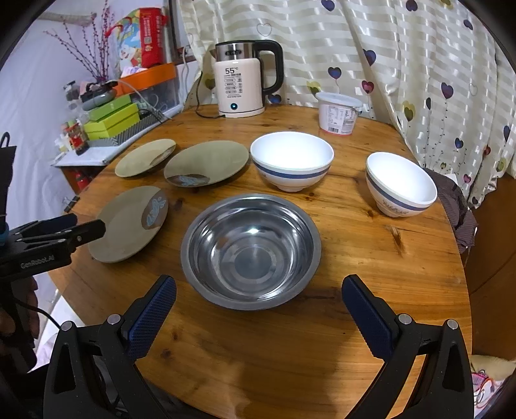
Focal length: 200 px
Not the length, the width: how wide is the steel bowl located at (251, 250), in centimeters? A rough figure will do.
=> About 13 centimeters
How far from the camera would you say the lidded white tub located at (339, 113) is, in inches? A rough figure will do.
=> About 15 inches
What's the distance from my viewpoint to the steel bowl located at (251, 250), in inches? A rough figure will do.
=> About 8 inches
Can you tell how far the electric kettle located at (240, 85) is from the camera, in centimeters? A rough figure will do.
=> About 45 centimeters
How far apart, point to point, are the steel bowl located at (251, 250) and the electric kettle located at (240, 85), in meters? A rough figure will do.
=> About 0.47 meters
